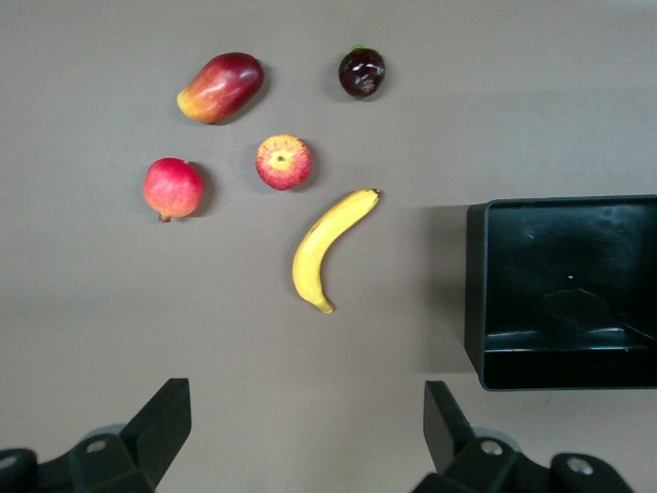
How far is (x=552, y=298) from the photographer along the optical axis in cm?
58.4

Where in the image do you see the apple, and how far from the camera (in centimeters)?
[283, 162], 50.8 centimeters

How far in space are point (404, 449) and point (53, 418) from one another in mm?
572

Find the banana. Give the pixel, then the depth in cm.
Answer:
[314, 244], 54.8 cm

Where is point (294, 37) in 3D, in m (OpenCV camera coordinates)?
(-0.052, -0.293, 0.543)

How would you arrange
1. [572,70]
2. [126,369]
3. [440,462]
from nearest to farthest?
[440,462] < [572,70] < [126,369]

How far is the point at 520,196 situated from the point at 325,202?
27.8cm

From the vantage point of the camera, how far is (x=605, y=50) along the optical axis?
53.0 centimetres

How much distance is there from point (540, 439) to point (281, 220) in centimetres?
52.7

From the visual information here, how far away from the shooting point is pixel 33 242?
1.973ft

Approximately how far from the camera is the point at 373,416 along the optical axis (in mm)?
624

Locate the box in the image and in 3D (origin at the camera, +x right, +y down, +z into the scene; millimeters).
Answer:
(474,298), at (189, 63, 526)

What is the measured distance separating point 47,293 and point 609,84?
87.3 cm

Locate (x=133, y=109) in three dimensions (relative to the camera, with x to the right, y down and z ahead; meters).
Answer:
(-0.284, -0.203, 0.566)

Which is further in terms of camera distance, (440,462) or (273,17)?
(273,17)

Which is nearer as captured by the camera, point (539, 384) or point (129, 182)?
point (539, 384)

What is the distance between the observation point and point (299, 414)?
2.061ft

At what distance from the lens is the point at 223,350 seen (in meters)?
0.617

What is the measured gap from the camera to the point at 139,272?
603mm

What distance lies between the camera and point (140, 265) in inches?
23.68
